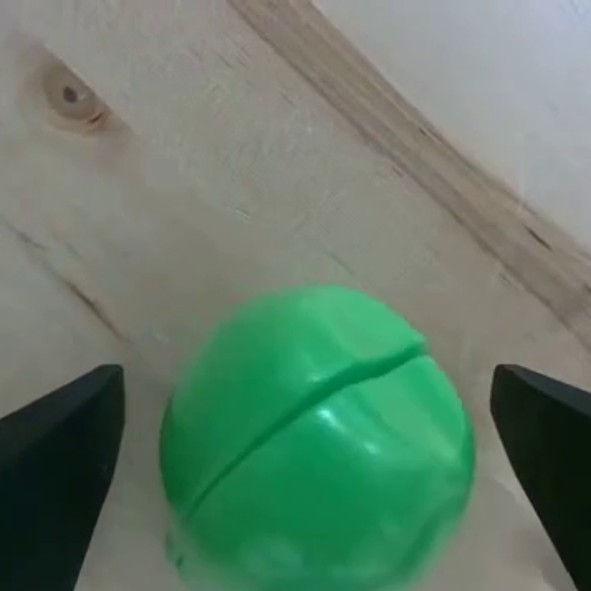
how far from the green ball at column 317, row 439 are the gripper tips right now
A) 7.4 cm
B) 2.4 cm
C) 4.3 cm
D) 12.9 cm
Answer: B
